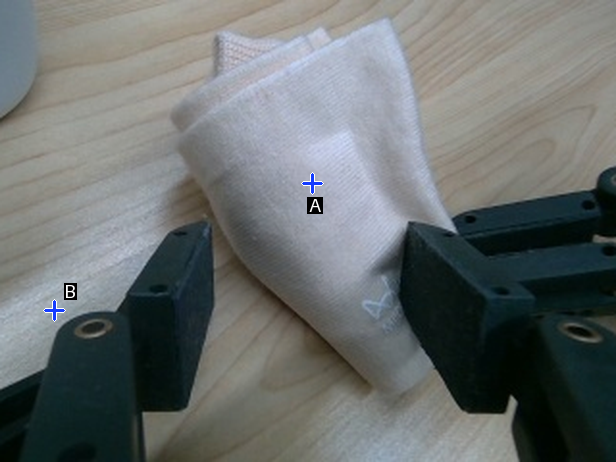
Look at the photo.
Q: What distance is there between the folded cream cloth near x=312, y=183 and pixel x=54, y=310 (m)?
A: ~0.067 m
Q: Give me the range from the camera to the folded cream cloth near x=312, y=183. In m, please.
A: ~0.096 m
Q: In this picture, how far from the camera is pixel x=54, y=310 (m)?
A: ~0.092 m
